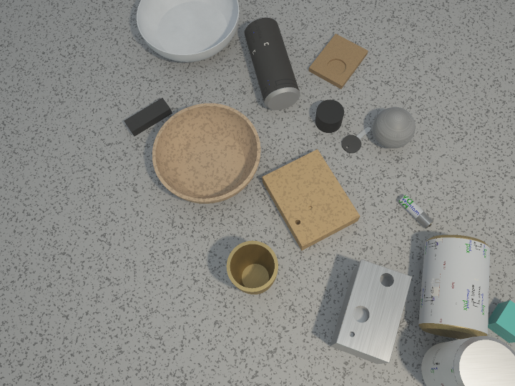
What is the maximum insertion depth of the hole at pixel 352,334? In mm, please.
10

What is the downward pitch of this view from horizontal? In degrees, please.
69

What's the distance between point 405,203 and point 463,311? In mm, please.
163

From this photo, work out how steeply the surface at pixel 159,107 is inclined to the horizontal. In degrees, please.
0

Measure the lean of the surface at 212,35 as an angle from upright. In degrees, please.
90

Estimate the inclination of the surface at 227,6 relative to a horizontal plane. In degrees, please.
46

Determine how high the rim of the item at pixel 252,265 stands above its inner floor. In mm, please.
71

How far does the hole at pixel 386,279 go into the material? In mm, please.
27

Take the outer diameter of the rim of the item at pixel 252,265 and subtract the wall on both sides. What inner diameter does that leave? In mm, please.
52

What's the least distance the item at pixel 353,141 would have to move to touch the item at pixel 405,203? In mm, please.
91

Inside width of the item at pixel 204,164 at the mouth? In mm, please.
137

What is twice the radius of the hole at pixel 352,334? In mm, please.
6

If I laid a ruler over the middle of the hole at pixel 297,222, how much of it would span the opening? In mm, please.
7

